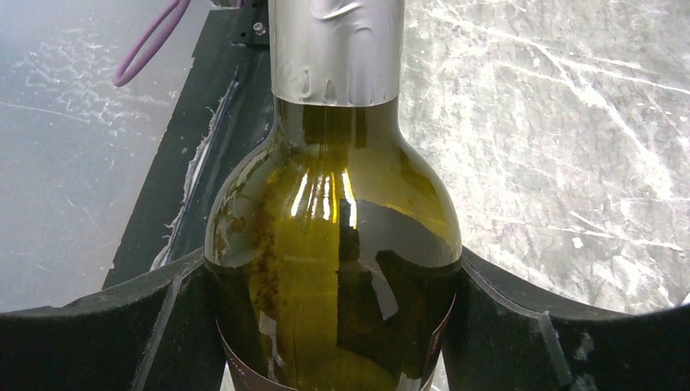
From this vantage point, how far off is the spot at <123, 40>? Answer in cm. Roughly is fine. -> 42 cm.
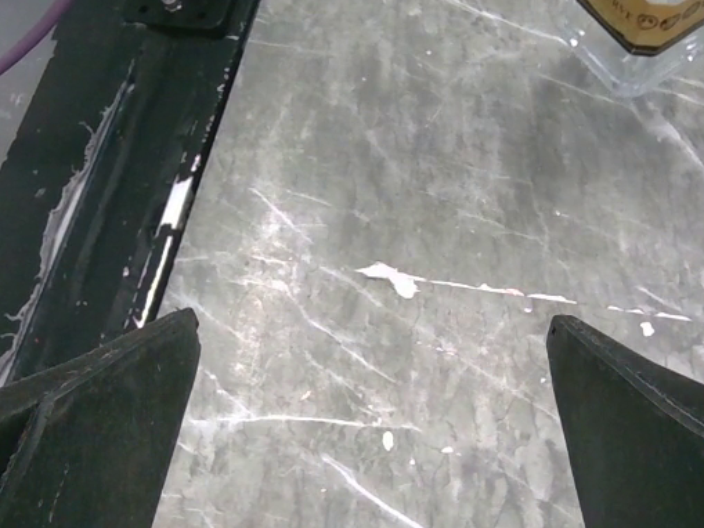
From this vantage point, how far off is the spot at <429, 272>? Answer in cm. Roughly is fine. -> 32 cm.
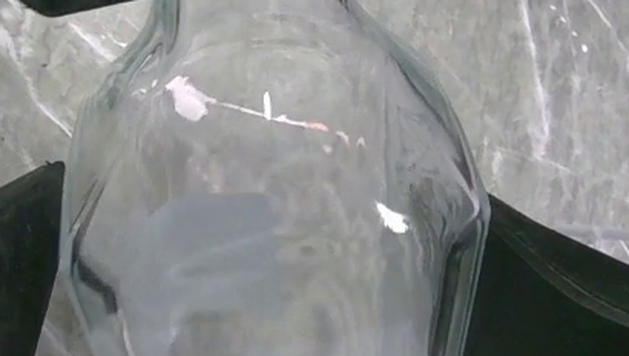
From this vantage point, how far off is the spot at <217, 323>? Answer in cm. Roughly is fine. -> 10 cm.
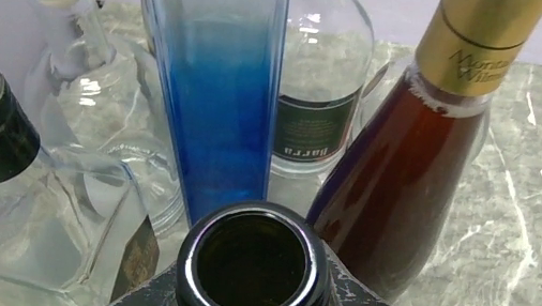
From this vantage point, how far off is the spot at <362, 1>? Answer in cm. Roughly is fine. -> 53 cm.
